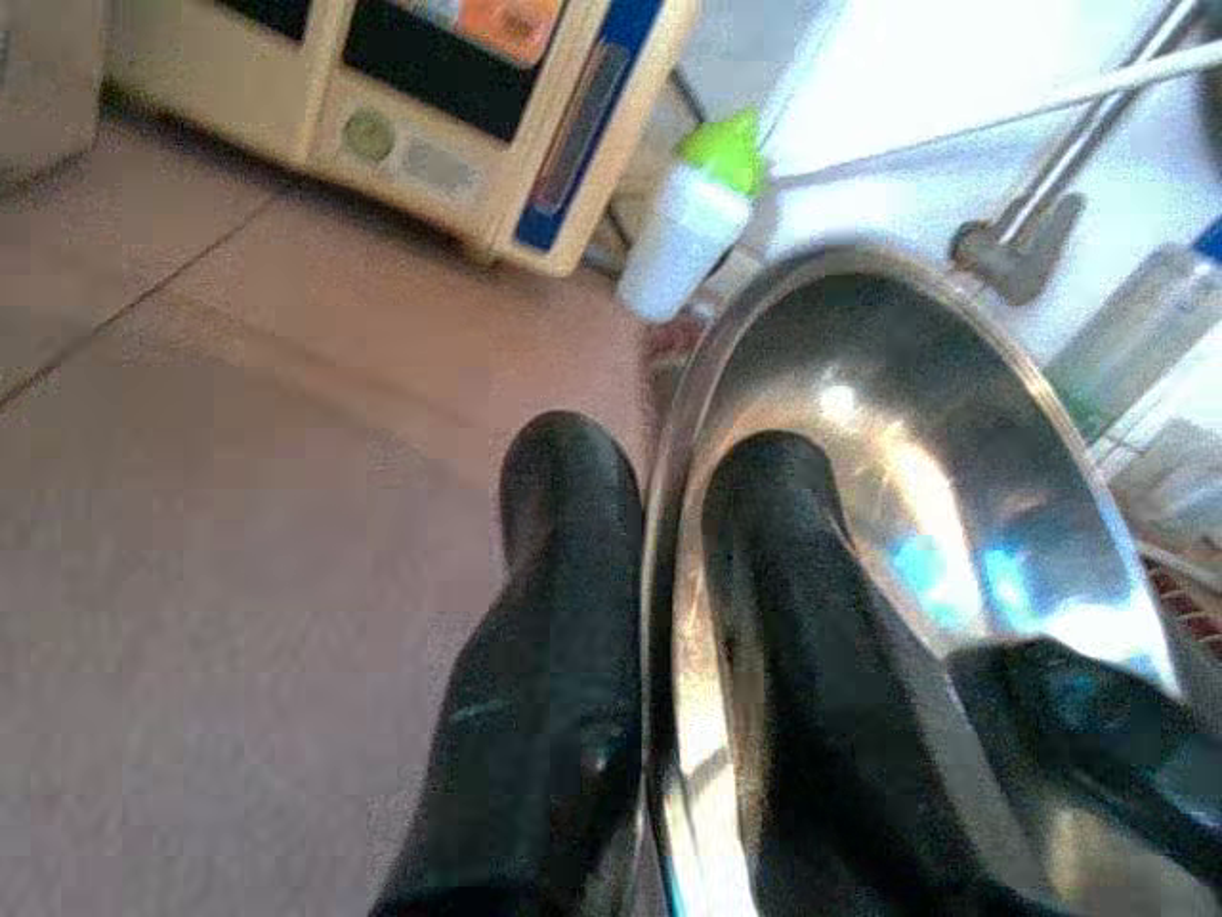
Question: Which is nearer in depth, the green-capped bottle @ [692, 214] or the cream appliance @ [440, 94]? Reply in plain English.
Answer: Of the green-capped bottle @ [692, 214] and the cream appliance @ [440, 94], the camera is closer to the cream appliance.

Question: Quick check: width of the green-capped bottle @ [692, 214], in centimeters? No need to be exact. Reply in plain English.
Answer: Side to side, the width of the green-capped bottle @ [692, 214] is about 5 centimeters.

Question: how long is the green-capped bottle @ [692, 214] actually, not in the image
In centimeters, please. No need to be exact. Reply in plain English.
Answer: The actual length of the green-capped bottle @ [692, 214] is close to 12 centimeters.

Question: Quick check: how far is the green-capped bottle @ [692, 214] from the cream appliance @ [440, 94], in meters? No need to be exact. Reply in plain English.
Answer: The segment joining the green-capped bottle @ [692, 214] and the cream appliance @ [440, 94] has a length of 0.14 meters.

